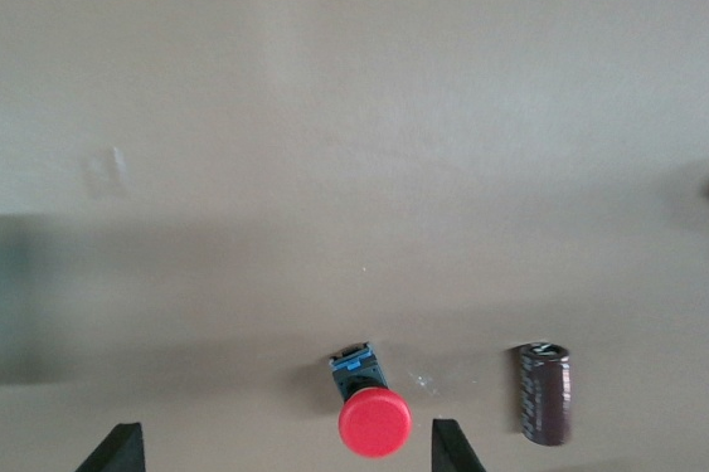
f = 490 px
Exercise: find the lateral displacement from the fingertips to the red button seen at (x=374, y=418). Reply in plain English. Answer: Lining my fingers up with the red button seen at (x=374, y=418) takes a sideways move of 3.8cm right.
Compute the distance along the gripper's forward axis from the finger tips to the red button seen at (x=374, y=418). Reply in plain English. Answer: The remaining forward travel before the fingers are even with the red button seen at (x=374, y=418) is 8.8cm.
